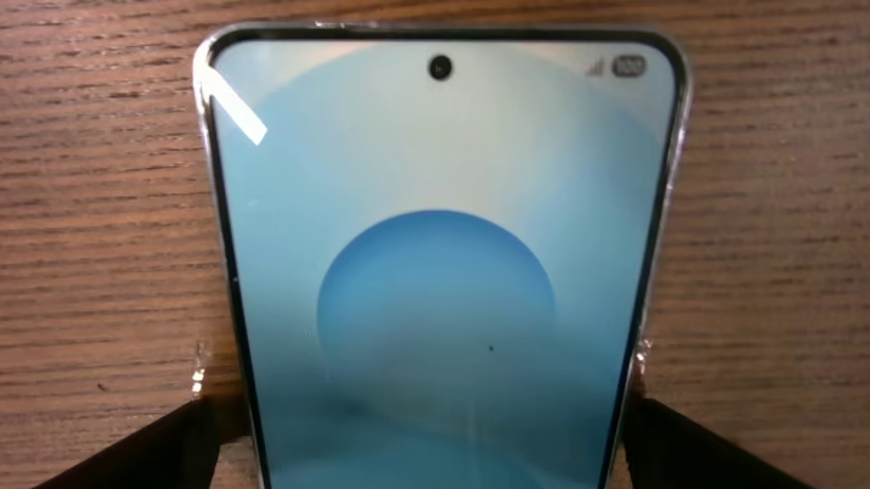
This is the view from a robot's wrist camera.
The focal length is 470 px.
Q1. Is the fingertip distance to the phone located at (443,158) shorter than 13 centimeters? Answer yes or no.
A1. yes

